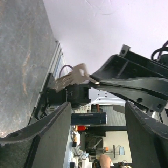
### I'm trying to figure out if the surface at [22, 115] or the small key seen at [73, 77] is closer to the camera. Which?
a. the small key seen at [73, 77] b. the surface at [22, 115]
a.

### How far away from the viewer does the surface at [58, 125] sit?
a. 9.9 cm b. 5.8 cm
a.

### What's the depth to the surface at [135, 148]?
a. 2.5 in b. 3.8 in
b.

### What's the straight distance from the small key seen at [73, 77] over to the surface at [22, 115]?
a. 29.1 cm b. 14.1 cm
a.

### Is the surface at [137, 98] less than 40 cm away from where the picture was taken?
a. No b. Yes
b.

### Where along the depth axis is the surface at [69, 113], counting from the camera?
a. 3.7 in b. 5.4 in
b.

